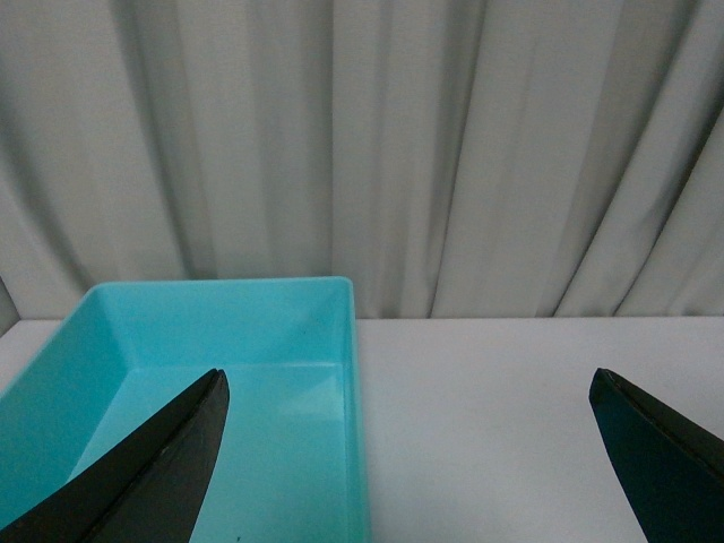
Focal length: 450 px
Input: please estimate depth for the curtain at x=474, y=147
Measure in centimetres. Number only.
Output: 41.2
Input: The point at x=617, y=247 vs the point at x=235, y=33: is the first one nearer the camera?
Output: no
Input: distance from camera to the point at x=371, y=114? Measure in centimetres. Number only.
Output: 39.3
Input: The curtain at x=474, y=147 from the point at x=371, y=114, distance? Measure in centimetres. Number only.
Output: 9.9
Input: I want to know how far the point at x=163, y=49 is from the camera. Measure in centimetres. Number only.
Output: 38.1
